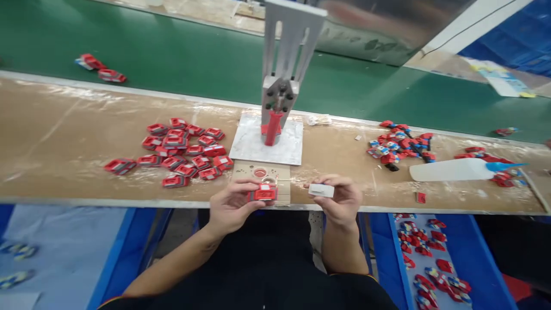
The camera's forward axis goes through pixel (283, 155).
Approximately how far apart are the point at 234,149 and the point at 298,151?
182 millimetres

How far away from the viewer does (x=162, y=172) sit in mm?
332

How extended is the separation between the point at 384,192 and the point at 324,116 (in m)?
0.381

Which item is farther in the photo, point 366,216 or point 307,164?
point 366,216

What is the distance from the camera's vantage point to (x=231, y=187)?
0.208m

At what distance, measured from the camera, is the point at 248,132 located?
15.70 inches

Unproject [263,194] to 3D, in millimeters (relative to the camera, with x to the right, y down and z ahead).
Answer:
(-32, 83, 216)

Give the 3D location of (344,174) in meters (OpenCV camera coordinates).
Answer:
(0.192, 0.079, 0.421)

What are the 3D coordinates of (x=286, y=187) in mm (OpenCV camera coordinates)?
(9, 114, 362)

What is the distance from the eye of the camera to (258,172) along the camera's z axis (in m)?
0.365

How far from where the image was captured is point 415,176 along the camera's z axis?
1.522 feet

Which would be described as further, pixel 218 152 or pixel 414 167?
pixel 414 167

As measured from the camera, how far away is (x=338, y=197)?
237 mm

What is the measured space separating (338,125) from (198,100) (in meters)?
0.489

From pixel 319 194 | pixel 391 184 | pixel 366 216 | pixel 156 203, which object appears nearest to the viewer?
pixel 319 194

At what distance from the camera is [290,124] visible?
44.0cm

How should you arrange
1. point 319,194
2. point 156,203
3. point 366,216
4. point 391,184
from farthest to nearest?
point 366,216 > point 391,184 > point 156,203 > point 319,194

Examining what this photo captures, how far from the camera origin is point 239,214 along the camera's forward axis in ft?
0.682

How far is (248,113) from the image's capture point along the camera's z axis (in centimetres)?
43.2

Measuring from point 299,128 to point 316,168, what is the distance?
176 millimetres

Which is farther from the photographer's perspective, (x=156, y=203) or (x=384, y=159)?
(x=384, y=159)

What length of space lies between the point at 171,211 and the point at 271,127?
576 mm

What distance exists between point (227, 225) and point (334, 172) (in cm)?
32.8
